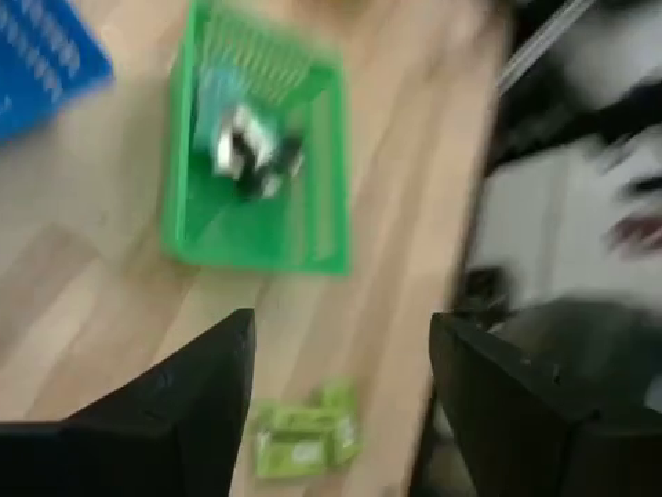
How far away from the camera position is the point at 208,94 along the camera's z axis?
27.1 centimetres

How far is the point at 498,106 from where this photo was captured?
1.894 feet

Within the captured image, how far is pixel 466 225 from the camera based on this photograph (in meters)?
0.480

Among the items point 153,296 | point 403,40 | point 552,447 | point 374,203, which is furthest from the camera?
point 403,40

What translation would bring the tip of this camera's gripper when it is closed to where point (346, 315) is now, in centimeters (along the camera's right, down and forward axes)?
(0.9, 3.2, 23.9)

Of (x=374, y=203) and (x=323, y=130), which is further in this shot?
(x=374, y=203)

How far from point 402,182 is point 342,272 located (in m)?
0.178

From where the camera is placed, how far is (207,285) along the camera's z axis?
0.901 ft

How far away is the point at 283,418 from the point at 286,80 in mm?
225

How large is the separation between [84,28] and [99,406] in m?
0.195

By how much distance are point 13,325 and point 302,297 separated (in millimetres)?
178

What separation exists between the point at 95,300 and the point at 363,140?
0.842 ft

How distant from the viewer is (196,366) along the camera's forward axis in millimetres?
74

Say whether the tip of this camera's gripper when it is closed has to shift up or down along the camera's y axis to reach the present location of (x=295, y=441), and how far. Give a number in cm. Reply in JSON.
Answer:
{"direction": "down", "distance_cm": 10.0}

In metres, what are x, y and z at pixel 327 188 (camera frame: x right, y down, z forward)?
(-0.003, -0.040, 0.302)

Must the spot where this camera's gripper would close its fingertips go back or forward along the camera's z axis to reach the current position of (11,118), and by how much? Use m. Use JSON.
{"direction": "forward", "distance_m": 0.063}

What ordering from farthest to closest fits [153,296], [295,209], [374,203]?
1. [374,203]
2. [295,209]
3. [153,296]

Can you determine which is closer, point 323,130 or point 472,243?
point 323,130

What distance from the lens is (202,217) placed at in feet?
0.912

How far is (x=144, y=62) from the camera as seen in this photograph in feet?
0.896

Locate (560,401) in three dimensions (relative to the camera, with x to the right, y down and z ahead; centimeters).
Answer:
(3.3, 2.2, 6.5)

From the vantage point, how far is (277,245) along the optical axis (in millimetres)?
309

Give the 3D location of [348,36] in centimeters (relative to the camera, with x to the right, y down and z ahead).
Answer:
(1.5, -19.2, 40.7)

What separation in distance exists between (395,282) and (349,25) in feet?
0.778

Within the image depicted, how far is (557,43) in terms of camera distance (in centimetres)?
66.5

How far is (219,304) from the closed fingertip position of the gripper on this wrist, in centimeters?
18.5
